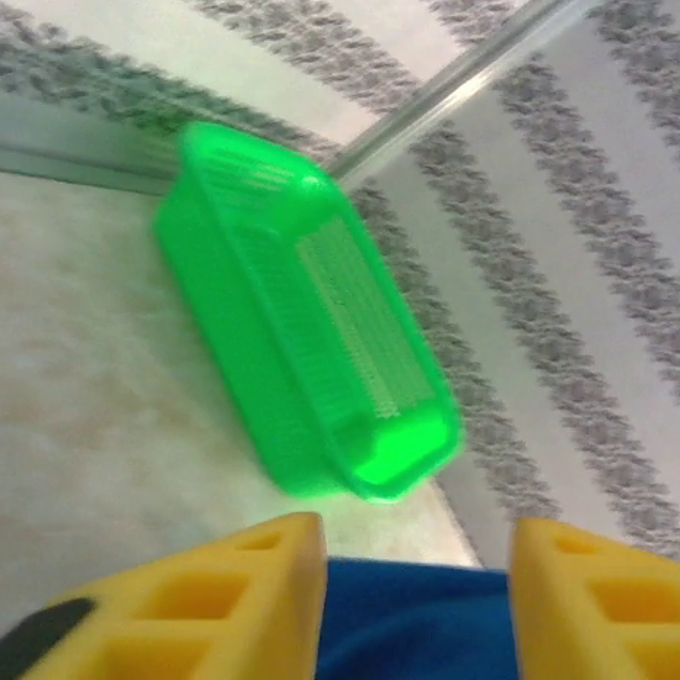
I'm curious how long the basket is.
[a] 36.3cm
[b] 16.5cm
[a]
